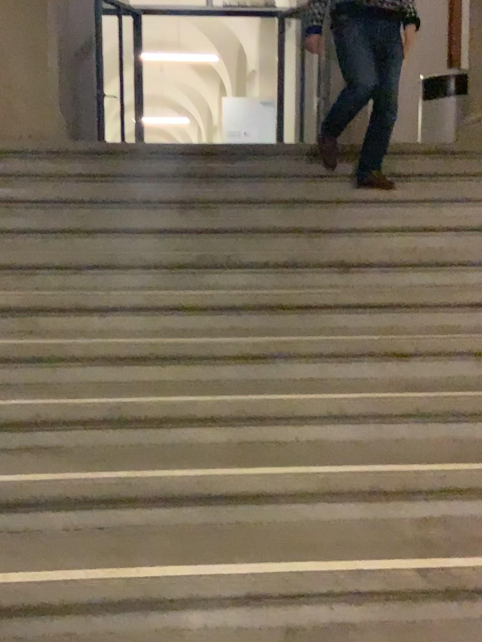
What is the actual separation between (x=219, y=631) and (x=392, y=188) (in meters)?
2.90

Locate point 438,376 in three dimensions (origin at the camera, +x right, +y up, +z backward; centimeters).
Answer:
(69, -19, -285)

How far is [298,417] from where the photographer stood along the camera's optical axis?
265 cm

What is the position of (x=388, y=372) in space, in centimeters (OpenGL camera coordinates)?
(52, -18, -285)

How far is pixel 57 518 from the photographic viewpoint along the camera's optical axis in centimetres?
221

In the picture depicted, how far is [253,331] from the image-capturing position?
3062 mm

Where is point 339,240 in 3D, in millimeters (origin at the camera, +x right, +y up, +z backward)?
(451, 366, -3690)

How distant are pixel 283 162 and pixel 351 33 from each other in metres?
0.80

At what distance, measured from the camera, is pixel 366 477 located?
2.43 m

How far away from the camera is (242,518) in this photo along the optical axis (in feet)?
7.41

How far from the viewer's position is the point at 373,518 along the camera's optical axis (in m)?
2.29

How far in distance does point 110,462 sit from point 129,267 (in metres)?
1.22

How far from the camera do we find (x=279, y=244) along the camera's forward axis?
3.64 m

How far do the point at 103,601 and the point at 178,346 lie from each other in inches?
45.9

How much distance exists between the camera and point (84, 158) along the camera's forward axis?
181 inches

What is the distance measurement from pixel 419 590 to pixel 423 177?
9.56 ft

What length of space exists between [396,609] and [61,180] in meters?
2.96

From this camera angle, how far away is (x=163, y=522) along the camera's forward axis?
2.23 m
